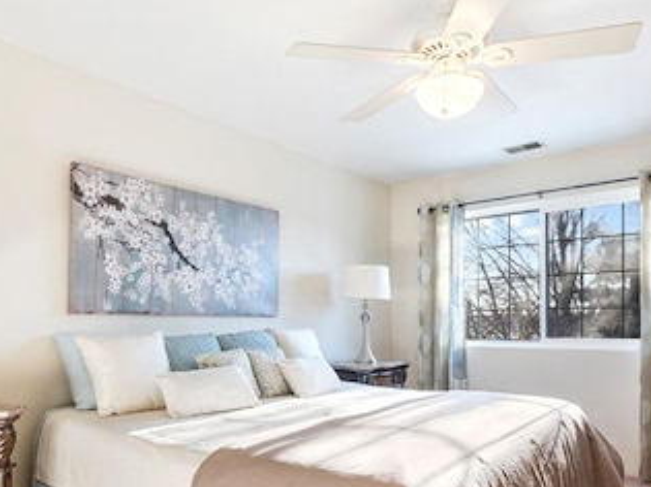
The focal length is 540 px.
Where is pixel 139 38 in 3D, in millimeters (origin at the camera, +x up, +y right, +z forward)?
(951, -889, 2748)

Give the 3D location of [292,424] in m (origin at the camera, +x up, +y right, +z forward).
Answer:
(-0.77, -0.14, 2.20)

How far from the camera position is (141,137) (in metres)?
3.32

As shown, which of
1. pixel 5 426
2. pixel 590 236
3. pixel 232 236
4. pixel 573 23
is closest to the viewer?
pixel 5 426

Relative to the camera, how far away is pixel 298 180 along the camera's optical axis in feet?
14.5

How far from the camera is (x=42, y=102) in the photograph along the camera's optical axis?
2.90m

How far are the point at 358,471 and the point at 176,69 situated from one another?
7.80ft

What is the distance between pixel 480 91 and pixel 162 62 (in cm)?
166

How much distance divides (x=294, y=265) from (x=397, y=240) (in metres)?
1.45

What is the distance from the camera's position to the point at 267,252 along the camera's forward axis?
4.01 m

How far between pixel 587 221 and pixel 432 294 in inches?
53.6

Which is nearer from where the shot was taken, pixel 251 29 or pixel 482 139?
pixel 251 29

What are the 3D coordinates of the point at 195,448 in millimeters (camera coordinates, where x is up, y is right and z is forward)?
(-737, -464, 1840)

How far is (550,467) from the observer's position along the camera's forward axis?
6.92 feet

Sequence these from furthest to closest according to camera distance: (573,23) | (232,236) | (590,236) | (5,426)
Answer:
1. (590,236)
2. (232,236)
3. (573,23)
4. (5,426)

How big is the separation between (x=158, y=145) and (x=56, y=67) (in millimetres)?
660

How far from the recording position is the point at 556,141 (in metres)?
4.18

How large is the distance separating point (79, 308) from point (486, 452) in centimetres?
220

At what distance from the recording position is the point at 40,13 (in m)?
2.54

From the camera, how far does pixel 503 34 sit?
2700 mm

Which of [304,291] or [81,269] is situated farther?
[304,291]

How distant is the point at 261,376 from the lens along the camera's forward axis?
122 inches

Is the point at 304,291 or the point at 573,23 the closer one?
the point at 573,23
